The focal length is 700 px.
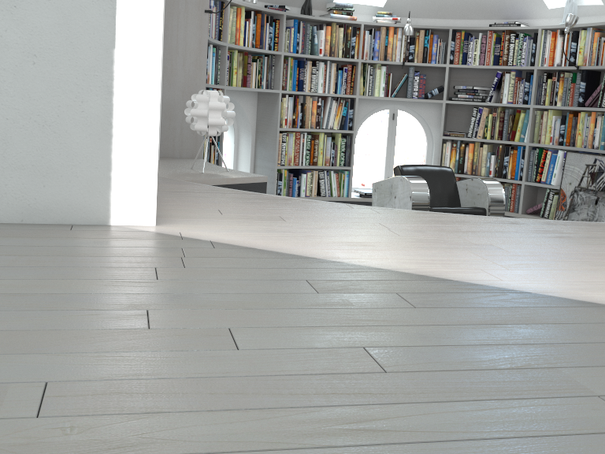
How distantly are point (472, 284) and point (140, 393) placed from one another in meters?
1.16

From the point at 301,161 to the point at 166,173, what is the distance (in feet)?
10.5

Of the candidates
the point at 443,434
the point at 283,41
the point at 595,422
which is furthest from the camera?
the point at 283,41

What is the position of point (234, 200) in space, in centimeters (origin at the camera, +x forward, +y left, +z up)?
(333, 33, 13)

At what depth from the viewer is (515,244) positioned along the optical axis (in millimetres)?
2668

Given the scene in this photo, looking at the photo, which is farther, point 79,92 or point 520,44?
point 520,44

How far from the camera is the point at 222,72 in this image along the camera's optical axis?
6232 millimetres

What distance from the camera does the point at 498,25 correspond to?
23.5 feet

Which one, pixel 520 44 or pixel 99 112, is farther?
pixel 520 44

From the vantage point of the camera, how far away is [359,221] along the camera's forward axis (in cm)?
297

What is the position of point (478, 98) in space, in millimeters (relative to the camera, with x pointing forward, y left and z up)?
(7384, -1854, 1359)

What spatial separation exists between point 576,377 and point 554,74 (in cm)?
613

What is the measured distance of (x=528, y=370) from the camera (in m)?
1.37

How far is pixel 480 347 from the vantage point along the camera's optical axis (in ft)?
4.86

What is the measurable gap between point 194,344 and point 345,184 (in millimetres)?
6342

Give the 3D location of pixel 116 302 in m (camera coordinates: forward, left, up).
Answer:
(1.62, 0.43, -0.17)

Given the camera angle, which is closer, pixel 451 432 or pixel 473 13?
pixel 451 432

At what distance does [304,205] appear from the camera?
3320 mm

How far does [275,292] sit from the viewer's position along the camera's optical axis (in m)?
1.79

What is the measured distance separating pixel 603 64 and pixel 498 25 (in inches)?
47.1

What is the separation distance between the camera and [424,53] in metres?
7.44

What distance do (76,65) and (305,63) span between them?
5.05m

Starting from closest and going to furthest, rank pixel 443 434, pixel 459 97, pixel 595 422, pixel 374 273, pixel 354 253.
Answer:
pixel 443 434 < pixel 595 422 < pixel 374 273 < pixel 354 253 < pixel 459 97
